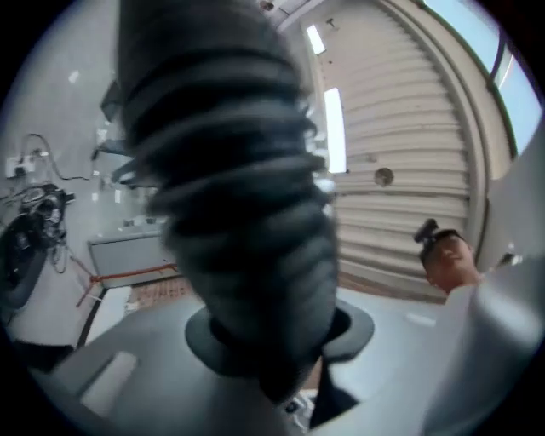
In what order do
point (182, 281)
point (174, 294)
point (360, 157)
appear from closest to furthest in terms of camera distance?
point (174, 294) → point (182, 281) → point (360, 157)

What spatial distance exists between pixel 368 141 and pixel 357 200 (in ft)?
2.557

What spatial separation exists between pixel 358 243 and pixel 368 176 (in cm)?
87.3

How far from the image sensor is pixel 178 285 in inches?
42.42

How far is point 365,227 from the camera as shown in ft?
4.747

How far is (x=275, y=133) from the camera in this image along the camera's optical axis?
3.73 inches

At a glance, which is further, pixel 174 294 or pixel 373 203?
pixel 373 203

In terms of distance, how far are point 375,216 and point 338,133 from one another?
108.9 centimetres

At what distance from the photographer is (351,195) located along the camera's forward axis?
1568 millimetres

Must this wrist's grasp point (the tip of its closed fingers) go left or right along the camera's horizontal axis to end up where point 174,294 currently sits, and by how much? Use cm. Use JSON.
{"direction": "left", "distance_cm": 98.9}

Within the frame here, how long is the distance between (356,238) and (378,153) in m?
1.120

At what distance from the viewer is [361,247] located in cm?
148.5

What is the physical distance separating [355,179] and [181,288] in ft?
7.832

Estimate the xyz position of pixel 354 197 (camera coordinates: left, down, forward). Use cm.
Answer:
(-104.1, -29.0, 153.5)

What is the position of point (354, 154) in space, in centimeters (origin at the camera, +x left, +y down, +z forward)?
(-103.7, -85.1, 143.7)

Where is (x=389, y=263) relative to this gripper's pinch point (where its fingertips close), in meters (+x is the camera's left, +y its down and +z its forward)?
(-1.332, 0.473, 1.069)

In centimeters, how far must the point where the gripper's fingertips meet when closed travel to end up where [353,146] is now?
195.2

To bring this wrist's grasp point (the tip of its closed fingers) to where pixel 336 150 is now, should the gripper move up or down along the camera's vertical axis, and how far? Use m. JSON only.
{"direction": "up", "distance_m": 0.835}

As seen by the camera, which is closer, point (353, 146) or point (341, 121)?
point (341, 121)

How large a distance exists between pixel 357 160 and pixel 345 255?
4.287 feet

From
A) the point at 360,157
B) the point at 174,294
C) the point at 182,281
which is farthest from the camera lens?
the point at 360,157

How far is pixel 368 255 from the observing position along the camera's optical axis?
140.2 cm

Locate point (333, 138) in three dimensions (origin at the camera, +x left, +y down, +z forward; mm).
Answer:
(-669, -940, 1282)

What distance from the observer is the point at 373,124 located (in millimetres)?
1170

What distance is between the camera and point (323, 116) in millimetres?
1501

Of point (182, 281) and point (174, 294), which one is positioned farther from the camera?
point (182, 281)

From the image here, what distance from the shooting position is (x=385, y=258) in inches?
48.49
